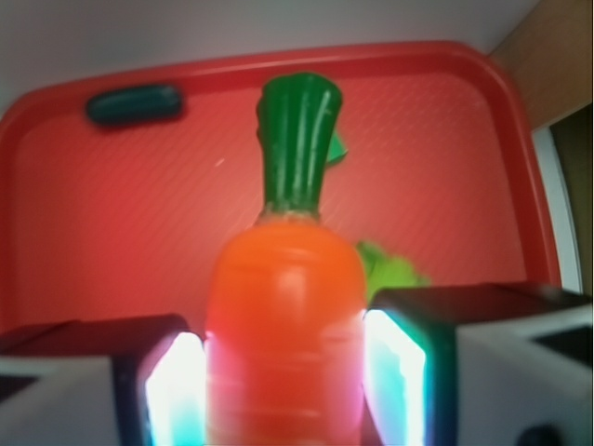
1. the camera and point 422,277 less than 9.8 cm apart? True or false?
false
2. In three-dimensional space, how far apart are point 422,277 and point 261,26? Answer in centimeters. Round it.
20 cm
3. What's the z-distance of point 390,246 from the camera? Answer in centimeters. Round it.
22 cm
